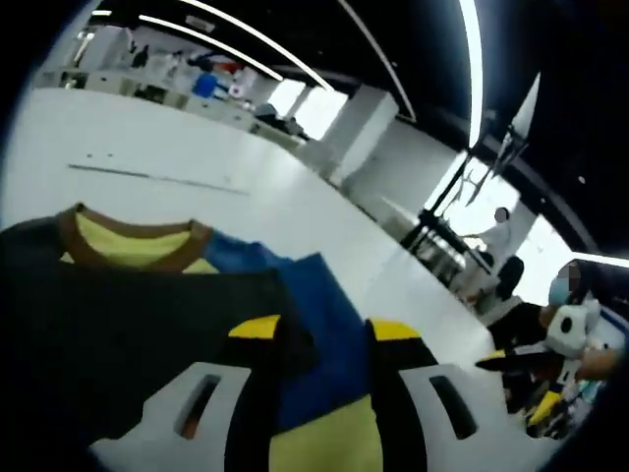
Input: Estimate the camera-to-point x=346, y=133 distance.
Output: 3.84m.
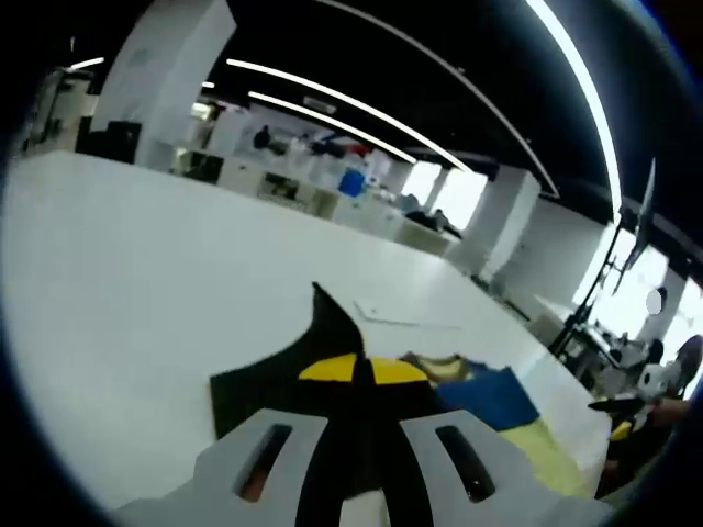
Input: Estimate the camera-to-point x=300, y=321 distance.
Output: 0.32m.
